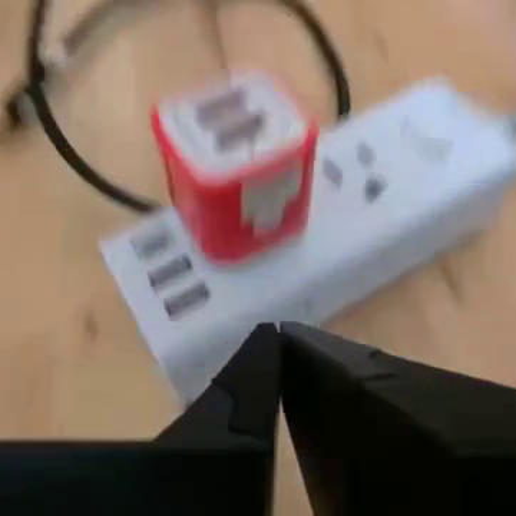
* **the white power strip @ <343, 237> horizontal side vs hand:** Right.
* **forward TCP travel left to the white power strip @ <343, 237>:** 3.3 centimetres.
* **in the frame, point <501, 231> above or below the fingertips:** Above.
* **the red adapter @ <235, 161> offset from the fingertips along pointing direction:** 1.1 centimetres.
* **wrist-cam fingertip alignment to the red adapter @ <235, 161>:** 0.9 centimetres to the left / 4.0 centimetres up.
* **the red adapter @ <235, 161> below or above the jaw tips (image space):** Above.
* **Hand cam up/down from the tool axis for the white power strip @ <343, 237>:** Up.
